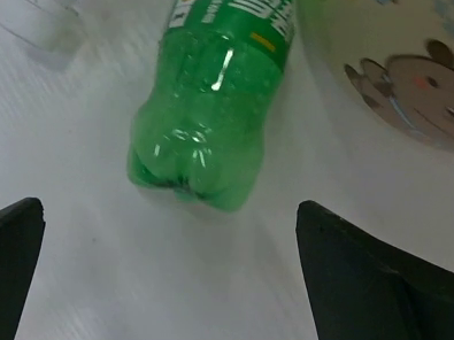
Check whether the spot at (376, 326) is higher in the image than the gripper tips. no
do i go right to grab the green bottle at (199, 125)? yes
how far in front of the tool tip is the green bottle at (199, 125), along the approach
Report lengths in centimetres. approx. 5.1 cm
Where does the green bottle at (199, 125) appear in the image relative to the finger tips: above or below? above
